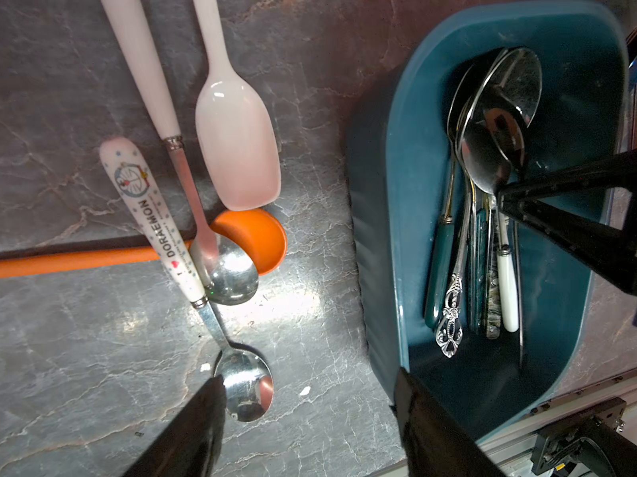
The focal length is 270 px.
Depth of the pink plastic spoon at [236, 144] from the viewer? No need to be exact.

around 136 millimetres

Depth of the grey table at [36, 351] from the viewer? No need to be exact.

around 136 millimetres

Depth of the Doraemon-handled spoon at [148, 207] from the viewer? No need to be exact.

around 119 millimetres

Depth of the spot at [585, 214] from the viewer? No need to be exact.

around 186 millimetres

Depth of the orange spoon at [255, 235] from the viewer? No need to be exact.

around 151 millimetres

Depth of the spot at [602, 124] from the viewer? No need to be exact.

around 165 millimetres

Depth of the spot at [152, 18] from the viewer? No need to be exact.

around 121 millimetres

